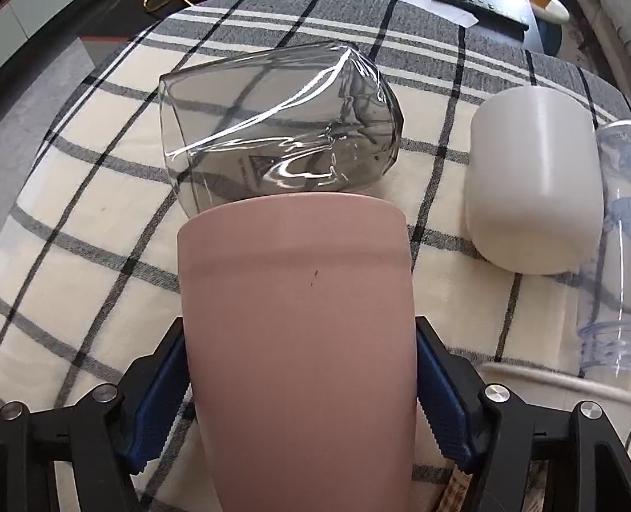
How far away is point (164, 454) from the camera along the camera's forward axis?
0.406ft

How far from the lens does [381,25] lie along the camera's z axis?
0.722ft

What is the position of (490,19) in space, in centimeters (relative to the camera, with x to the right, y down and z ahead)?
(26.2, -33.8, 38.1)

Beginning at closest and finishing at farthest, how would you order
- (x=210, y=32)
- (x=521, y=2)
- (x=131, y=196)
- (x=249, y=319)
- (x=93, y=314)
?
(x=249, y=319) < (x=93, y=314) < (x=131, y=196) < (x=210, y=32) < (x=521, y=2)

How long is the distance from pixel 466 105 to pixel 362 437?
0.198 metres

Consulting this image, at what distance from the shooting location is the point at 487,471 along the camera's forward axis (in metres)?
0.053

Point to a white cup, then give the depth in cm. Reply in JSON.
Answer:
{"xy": [535, 177], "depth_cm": 11.5}

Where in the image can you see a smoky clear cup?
[278,131]

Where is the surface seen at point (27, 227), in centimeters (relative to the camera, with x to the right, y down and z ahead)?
(-17.3, -1.4, 15.9)

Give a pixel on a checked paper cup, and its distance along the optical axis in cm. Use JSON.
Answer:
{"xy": [552, 388], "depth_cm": 13.0}

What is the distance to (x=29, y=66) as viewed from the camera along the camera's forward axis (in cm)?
92.0

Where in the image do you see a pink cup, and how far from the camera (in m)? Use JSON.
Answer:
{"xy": [301, 354], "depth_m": 0.079}

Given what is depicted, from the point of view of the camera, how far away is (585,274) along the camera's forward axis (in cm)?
15.4

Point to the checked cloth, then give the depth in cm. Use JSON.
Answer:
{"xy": [78, 194], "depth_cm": 16.6}

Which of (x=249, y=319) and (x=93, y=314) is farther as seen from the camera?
(x=93, y=314)

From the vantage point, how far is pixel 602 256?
15.6 centimetres

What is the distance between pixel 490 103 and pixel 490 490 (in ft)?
0.483

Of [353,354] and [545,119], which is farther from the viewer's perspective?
[545,119]

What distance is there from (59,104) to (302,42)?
111.7cm

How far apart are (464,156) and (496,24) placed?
38.4 centimetres

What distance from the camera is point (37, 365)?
5.18 inches

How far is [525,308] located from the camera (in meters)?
0.149
